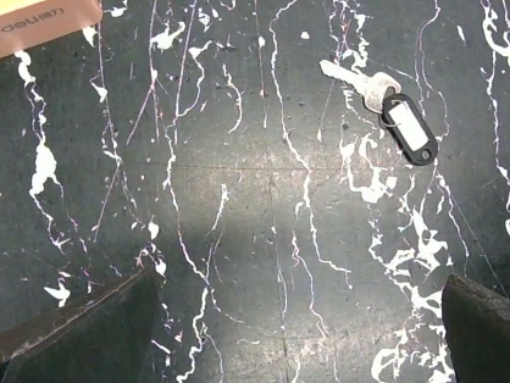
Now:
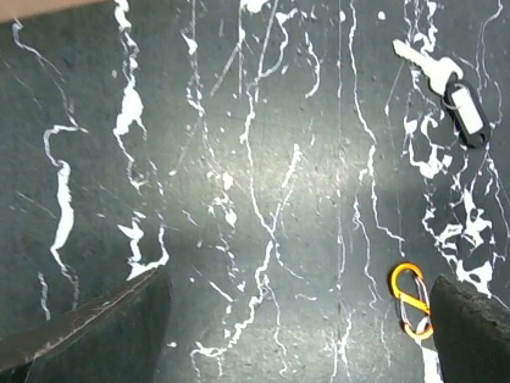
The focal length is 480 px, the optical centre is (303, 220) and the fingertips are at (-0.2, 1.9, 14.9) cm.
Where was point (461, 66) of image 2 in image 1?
[398, 79]
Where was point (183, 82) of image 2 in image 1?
[97, 132]
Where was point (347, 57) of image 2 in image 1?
[270, 85]
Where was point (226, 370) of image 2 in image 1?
out of view
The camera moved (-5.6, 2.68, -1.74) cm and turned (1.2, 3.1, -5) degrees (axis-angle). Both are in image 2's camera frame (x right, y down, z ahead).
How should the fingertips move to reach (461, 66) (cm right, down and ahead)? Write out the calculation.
Same point in image 1: (398, 79)
Lens distortion: small
With the camera's turn undone = (398, 79) rotated by (-1.2, -3.1, 5) degrees = (382, 99)
Shift in x = 382 - 461 = -79 px
Pixels from centre = 382 - 303 = 79 px
Depth = (focal length · move right - pixels from centre · move ahead) / shift = (480 · (-5.6) - 79 · (-1.74)) / (-79) = (-2688 - (-137.46)) / (-79) = -2550.54 / (-79) = 32.3 cm
Right of the camera = (x - centre x) · depth / focal length = (461 - 303) · 32.3 / 480 = 10.6 cm
Down from the camera = (y - centre y) · depth / focal length = (66 - 220) · 32.3 / 480 = -10.4 cm
Offset = (right, down, depth) - fingertips = (10.6, -10.4, 32.3) - (-0.2, 1.9, 14.9) = (10.8, -12.3, 17.4) cm
Between the fingers? no
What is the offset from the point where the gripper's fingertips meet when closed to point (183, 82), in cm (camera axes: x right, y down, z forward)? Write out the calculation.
Same point in image 1: (97, 132)
Lens distortion: small
With the camera's turn undone = (97, 132) rotated by (-1.2, -3.1, 5) degrees = (75, 121)
Shift in x = 75 - 183 = -108 px
Pixels from centre = 75 - 303 = -228 px
Depth = (focal length · move right - pixels from centre · move ahead) / shift = (480 · (-5.6) - (-228) · (-1.74)) / (-108) = (-2688 - 396.72) / (-108) = -3084.72 / (-108) = 28.6 cm
Right of the camera = (x - centre x) · depth / focal length = (183 - 303) · 28.6 / 480 = -7.2 cm
Down from the camera = (y - centre y) · depth / focal length = (82 - 220) · 28.6 / 480 = -8.2 cm
Offset = (right, down, depth) - fingertips = (-7.2, -8.2, 28.6) - (-0.2, 1.9, 14.9) = (-7.0, -10.1, 13.7) cm
Between the fingers? no
